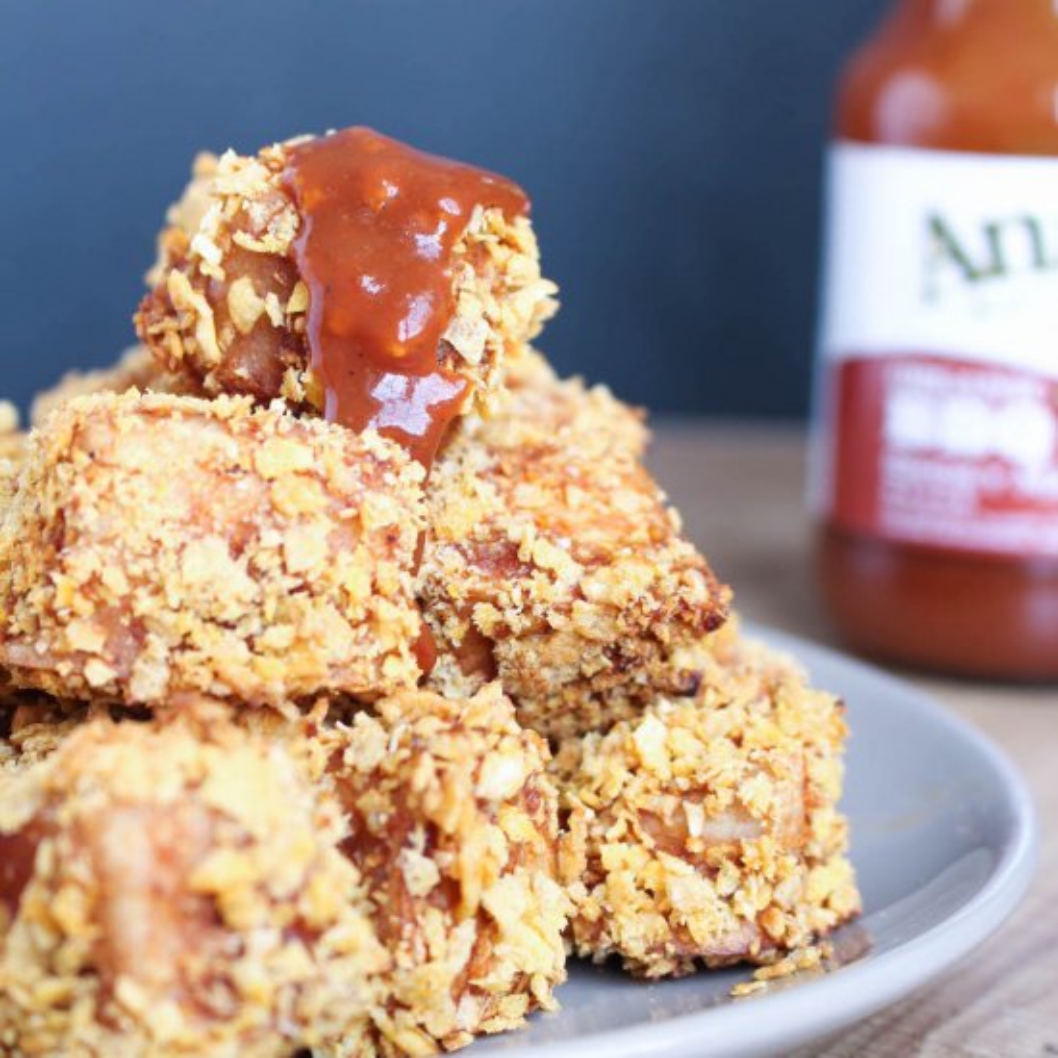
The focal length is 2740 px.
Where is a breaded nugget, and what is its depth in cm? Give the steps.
Location: (268, 297)
Opposite edges: (152, 277), (553, 297)
Apparent span = sqrt((553 - 152)^2 + (297 - 277)^2) = 401 px
True span ≈ 4.0 cm
Distance from the camera = focal length * true span / apparent span = 2740 * 4.0 / 401 = 27.3 cm
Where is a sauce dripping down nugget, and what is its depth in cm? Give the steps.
Location: (385, 277)
Opposite edges: (374, 131), (393, 439)
Apparent span = sqrt((393 - 374)^2 + (439 - 131)^2) = 309 px
True span ≈ 3.1 cm
Distance from the camera = focal length * true span / apparent span = 2740 * 3.1 / 309 = 27.5 cm
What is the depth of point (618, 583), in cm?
27.4
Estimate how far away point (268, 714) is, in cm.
25.9
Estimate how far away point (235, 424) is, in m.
0.261
